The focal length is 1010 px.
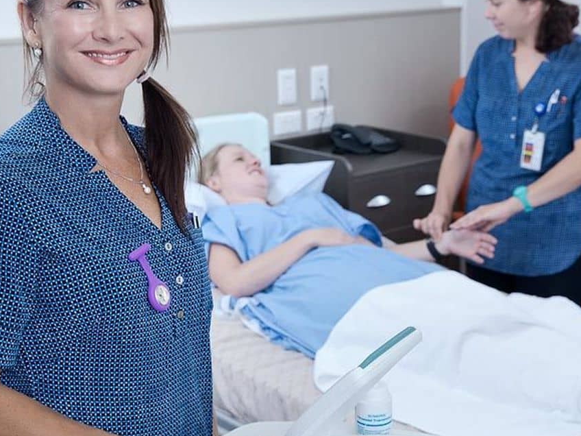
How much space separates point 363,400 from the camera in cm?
135

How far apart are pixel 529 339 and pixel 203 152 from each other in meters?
1.36

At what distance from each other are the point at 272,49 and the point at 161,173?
2.20m

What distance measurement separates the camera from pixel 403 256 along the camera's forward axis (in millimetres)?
2750

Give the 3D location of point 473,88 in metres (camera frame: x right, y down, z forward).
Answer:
(0.55, -0.39, 2.99)

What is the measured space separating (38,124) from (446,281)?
4.64 feet

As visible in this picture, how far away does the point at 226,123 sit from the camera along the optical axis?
10.7 ft

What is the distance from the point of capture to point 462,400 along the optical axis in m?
2.18

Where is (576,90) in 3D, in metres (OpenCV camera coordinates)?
(0.78, -0.35, 2.72)

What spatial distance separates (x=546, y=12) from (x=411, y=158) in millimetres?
862

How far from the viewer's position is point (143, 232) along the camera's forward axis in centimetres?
128

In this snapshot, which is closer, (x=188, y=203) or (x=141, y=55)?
(x=141, y=55)

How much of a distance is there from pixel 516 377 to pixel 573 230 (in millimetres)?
796

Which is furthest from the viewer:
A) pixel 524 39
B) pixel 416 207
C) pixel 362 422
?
pixel 416 207

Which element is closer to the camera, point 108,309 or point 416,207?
point 108,309

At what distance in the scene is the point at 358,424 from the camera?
1366 mm

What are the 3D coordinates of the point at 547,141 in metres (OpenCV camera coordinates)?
(0.71, -0.21, 2.77)

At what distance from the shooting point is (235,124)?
3.28 m

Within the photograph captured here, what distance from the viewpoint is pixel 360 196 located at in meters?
3.29

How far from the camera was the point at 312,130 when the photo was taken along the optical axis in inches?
146

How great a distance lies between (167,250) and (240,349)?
1240 millimetres

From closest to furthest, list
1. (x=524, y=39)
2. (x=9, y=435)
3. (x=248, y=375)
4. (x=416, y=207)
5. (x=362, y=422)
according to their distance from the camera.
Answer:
(x=9, y=435), (x=362, y=422), (x=248, y=375), (x=524, y=39), (x=416, y=207)

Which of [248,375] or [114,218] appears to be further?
[248,375]
